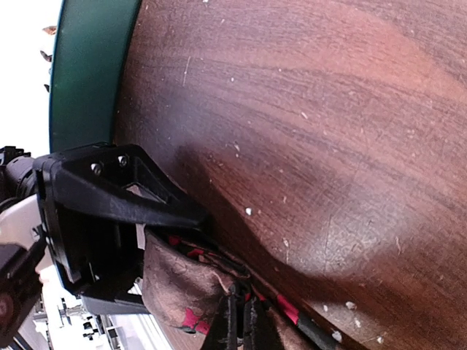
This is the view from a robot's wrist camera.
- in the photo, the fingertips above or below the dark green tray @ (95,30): below
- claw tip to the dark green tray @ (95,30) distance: 269 mm
